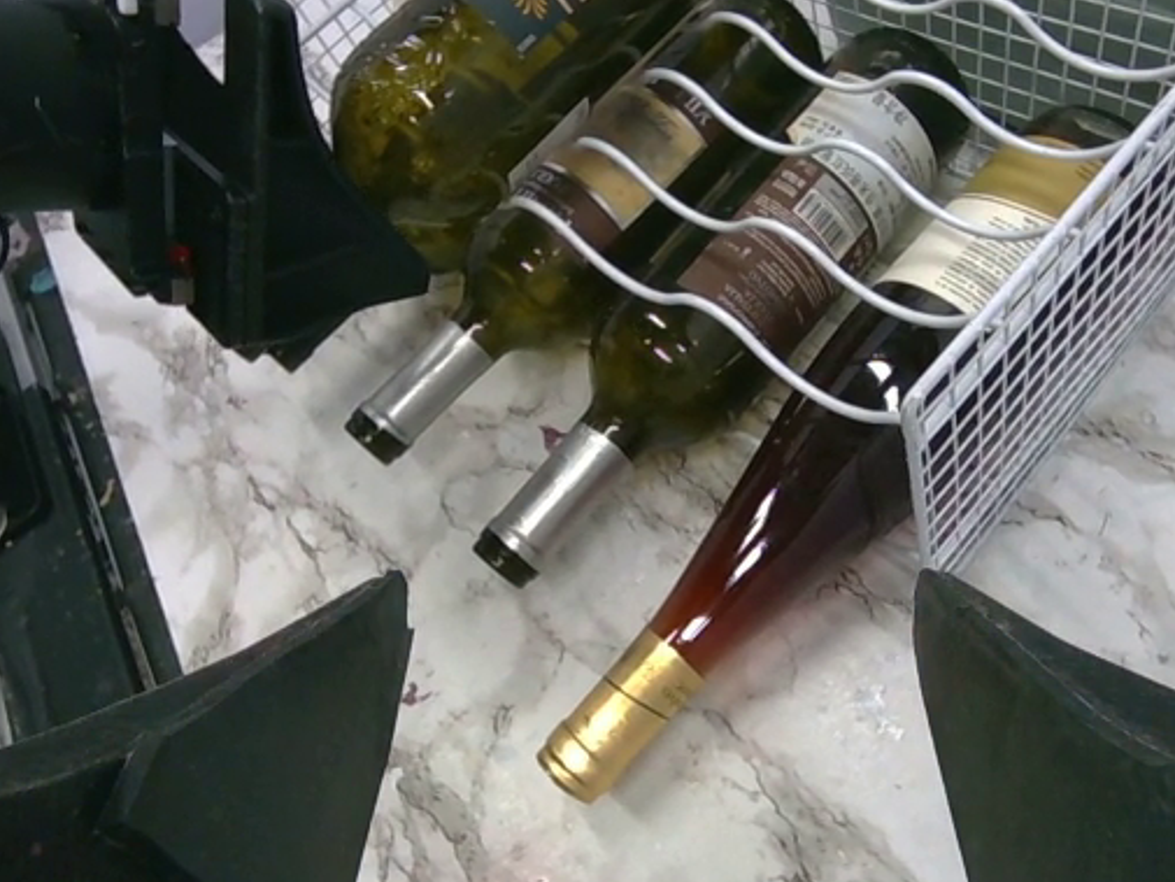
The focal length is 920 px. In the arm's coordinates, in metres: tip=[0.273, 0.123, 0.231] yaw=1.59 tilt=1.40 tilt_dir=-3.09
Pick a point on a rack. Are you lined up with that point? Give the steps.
Rack: pixel (1143, 15)
Where the gripper would land if lowered vertically: (811, 821)
Gap right in the image ≈ 0.153 m
Gap up in the image ≈ 0.244 m
Image right, in the arm's axes = (cos(yaw), sin(yaw)) = (cos(1.59), sin(1.59)) = (-0.019, 1.000)
Image up, in the arm's axes = (-sin(yaw), cos(yaw)) = (-1.000, -0.019)
Move = gap right × image right + gap up × image up = 0.153 × (-0.019, 1.000) + 0.244 × (-1.000, -0.019) = (-0.247, 0.148) m
Target = tip + move = (0.273, 0.123) + (-0.247, 0.148) = (0.026, 0.271) m
Length of the move = √((-0.247)² + 0.148²) = 0.288 m
Lined up (within 0.02 m)? 0.288 ≥ 0.02, so no
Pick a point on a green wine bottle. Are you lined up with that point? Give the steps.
Green wine bottle: pixel (533, 294)
Where the gripper would land if lowered vertically: (811, 821)
Gap right in the image ≈ -0.100 m
Gap up in the image ≈ 0.220 m
Image right, in the arm's axes = (cos(yaw), sin(yaw)) = (cos(1.59), sin(1.59)) = (-0.019, 1.000)
Image up, in the arm's axes = (-sin(yaw), cos(yaw)) = (-1.000, -0.019)
Move = gap right × image right + gap up × image up = -0.100 × (-0.019, 1.000) + 0.220 × (-1.000, -0.019) = (-0.218, -0.104) m
Target = tip + move = (0.273, 0.123) + (-0.218, -0.104) = (0.055, 0.019) m
Length of the move = √((-0.218)² + (-0.104)²) = 0.242 m
Lined up (within 0.02 m)? 0.242 ≥ 0.02, so no
